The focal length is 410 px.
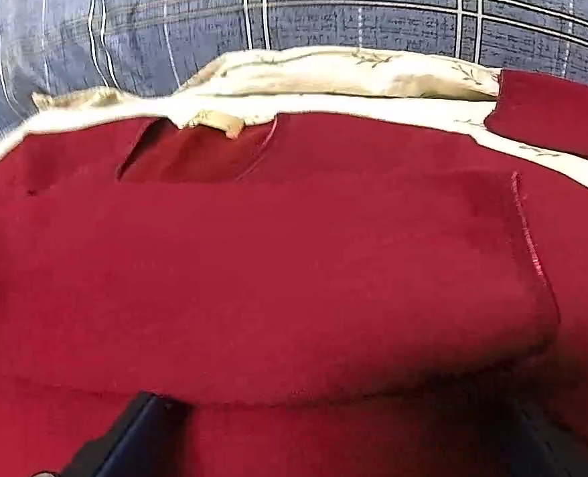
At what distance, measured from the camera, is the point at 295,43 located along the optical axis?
0.943 feet

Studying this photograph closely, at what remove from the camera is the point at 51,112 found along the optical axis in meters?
0.331

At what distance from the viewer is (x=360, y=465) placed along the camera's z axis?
91mm

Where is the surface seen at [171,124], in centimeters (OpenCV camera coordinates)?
(-8.6, -8.0, 27.1)

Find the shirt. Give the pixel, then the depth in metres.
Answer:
(252, 262), 0.135 metres

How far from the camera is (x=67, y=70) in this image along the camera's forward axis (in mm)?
330

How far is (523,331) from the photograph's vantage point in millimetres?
99

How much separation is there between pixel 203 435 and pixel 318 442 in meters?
0.033

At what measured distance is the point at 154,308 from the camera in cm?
12.8

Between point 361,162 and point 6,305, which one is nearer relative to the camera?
point 6,305

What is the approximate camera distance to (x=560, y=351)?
0.095 m

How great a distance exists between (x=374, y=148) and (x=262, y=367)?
13.5 centimetres

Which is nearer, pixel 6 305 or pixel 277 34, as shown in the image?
pixel 6 305

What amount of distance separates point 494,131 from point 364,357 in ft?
0.607

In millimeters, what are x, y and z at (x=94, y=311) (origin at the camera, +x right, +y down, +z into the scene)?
(-71, 24, 132)

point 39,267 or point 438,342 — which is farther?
point 39,267

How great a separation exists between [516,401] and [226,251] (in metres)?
0.103

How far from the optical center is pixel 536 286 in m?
0.108
